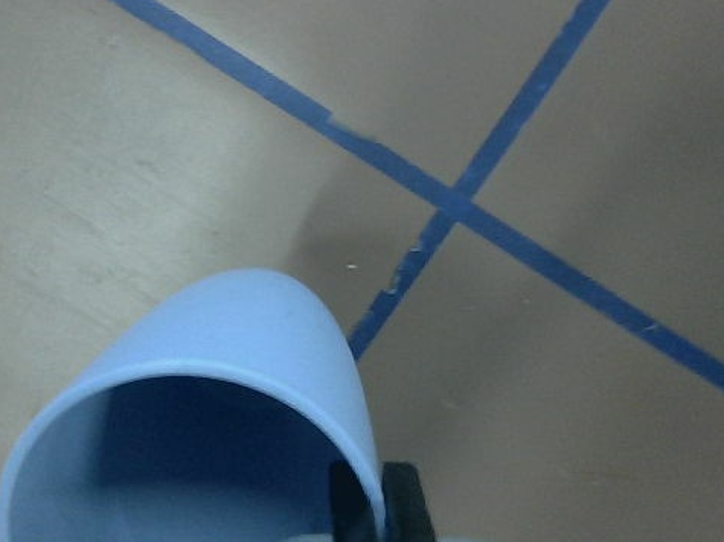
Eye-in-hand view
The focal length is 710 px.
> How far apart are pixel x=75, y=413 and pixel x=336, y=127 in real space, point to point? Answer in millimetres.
166 millimetres
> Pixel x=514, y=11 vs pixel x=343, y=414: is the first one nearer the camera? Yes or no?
no
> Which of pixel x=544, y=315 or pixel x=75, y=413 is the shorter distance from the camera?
pixel x=75, y=413
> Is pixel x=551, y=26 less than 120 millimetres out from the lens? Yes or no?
no
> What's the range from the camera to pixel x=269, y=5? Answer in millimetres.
280 millimetres
